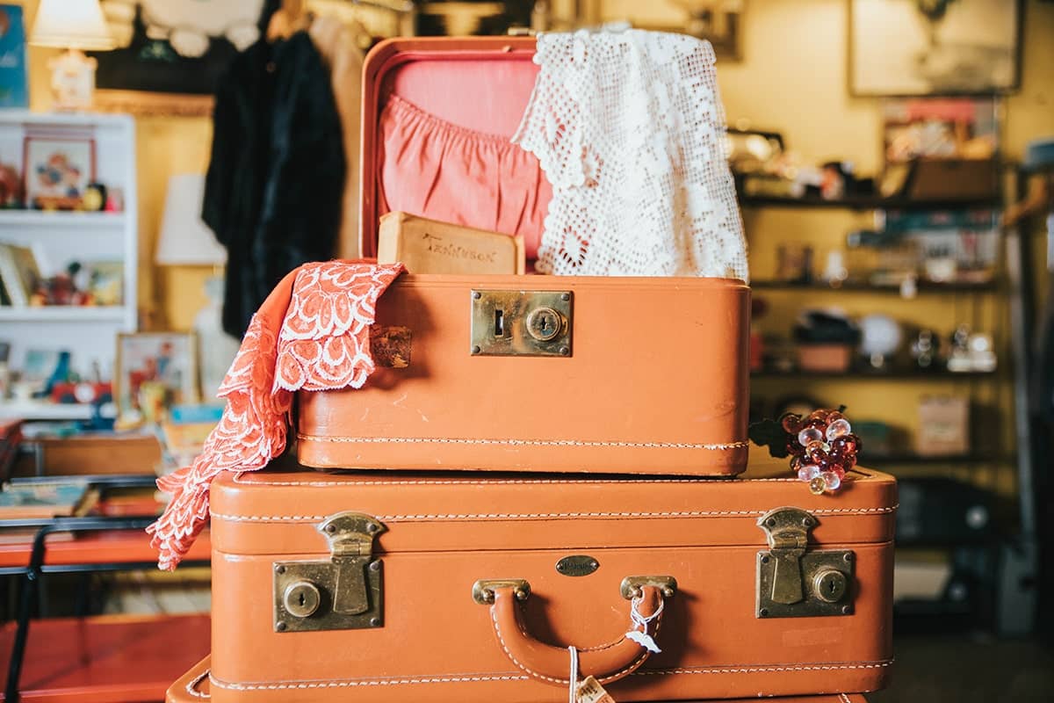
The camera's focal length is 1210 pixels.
Input: how far is point (x=500, y=315) from the open suitcase lid seen at (x=443, y=96) in real life
I need it in cm. A rough figure will do. Don't use digits.
Output: Thirty-two centimetres.
Input: From this vantage point, how far off is the top orange suitcase seen at (x=491, y=354), in cm? A rough figure will do. Don't use digits.
Output: Eighty-nine centimetres.
Input: How far into the scene is the open suitcase lid, counting from the camera, in cm? A rough figure will do. Don't use digits.
Output: One hundred thirteen centimetres.
